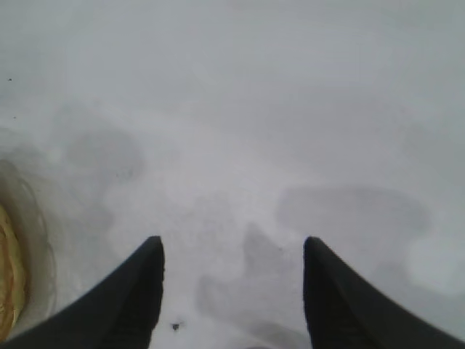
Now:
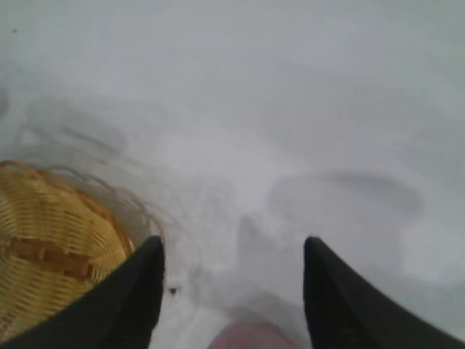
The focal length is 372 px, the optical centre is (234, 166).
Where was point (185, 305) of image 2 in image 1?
[189, 338]
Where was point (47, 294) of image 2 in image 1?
out of view
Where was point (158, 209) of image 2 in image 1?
hidden
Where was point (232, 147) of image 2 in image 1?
[228, 176]
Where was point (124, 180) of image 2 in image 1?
[124, 214]
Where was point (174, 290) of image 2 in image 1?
[176, 326]
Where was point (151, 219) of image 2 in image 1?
hidden
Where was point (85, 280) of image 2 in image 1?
hidden
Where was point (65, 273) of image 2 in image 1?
hidden
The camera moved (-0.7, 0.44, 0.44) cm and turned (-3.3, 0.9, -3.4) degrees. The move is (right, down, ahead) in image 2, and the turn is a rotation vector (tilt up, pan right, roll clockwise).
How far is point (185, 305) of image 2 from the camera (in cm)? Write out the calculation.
Same point in image 1: (189, 338)
Lens distortion: small
With the camera's turn undone = (189, 338) rotated by (3.3, -0.9, 3.4) degrees = (175, 310)
Parallax in x = 175 - 185 = -10 px
Pixels from centre = 175 - 234 = -59 px
Depth = (focal length × move right - pixels from centre × move ahead) / parallax = (372 × (-0.7) - (-59) × 0.44) / (-10) = (-260.4 - (-25.96)) / (-10) = -234.44 / (-10) = 23.4 cm
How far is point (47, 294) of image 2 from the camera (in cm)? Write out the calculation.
Same point in image 1: out of view, so can't triangulate
Depth by eye ≈ 25.5 cm
